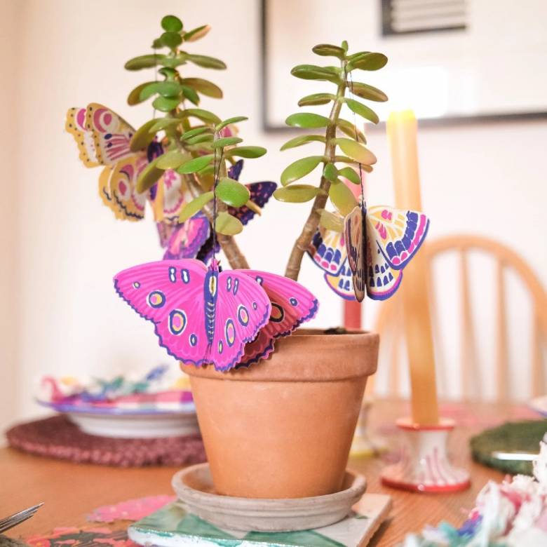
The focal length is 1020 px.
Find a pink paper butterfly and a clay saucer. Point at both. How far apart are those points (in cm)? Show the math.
Pink paper butterfly: pixel (215, 310), depth ≈ 74.3 cm
Clay saucer: pixel (262, 508), depth ≈ 73.5 cm
Gap in the image plane ≈ 14.6 cm
Depth gap = 74.3 − 73.5 = 0.8 cm
Straight-line distance = √(gap in the image plane² + depth gap²) = √(14.6² + 0.8²) = 14.6 cm
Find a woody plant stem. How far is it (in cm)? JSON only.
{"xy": [320, 197], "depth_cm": 79.2}
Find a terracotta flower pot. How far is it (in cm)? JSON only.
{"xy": [285, 416], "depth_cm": 74.5}
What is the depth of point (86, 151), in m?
0.840
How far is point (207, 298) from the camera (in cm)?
74.6
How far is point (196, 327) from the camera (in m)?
0.750
